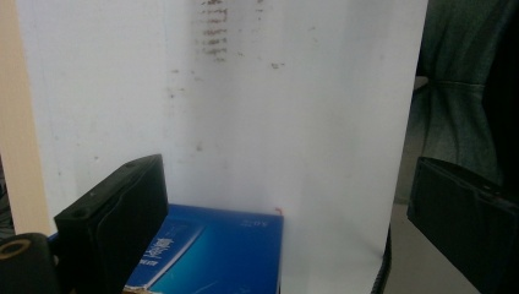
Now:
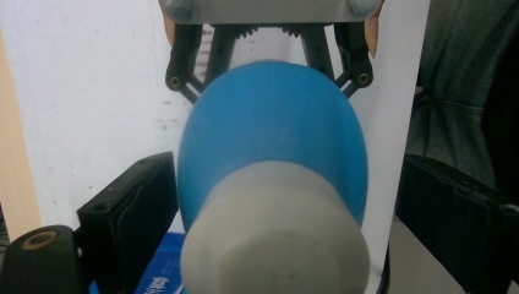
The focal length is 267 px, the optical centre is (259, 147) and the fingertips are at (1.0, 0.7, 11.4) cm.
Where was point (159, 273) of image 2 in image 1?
[164, 235]
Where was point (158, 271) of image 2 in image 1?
[163, 233]
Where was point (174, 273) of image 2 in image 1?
[178, 236]
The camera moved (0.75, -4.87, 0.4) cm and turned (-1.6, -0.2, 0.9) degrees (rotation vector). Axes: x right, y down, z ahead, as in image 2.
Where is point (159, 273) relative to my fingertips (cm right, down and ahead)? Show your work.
Same point in image 1: (164, 235)
Lens distortion: small
Corrected for the turn = (164, 235) rotated by (1.6, 0.2, -0.9) degrees = (167, 228)
Disparity in y = 228 - 273 = -45 px
Pixels from centre = 228 - 147 = 81 px
Depth = (focal length × move down - pixels from centre × move ahead) / disparity = (267 × (-4.87) - 81 × 0.4) / (-45) = (-1300.29 - 32.4) / (-45) = -1332.69 / (-45) = 29.6 cm
Right of the camera ≈ -11.2 cm
Down from the camera ≈ 14.2 cm
Offset = (right, down, depth) - fingertips = (-11.2, 14.2, 29.6) - (1.0, 0.7, 11.4) = (-12.2, 13.5, 18.2) cm
Between the fingers? no
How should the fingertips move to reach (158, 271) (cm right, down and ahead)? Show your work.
Same point in image 1: (163, 233)
Lens distortion: small
Corrected for the turn = (163, 233) rotated by (1.6, 0.2, -0.9) degrees = (166, 226)
Disparity in y = 226 - 271 = -45 px
Pixels from centre = 226 - 147 = 79 px
Depth = (focal length × move down - pixels from centre × move ahead) / disparity = (267 × (-4.87) - 79 × 0.4) / (-45) = (-1300.29 - 31.6) / (-45) = -1331.89 / (-45) = 29.6 cm
Right of the camera ≈ -11.4 cm
Down from the camera ≈ 13.9 cm
Offset = (right, down, depth) - fingertips = (-11.4, 13.9, 29.6) - (1.0, 0.7, 11.4) = (-12.4, 13.2, 18.2) cm
Between the fingers? no
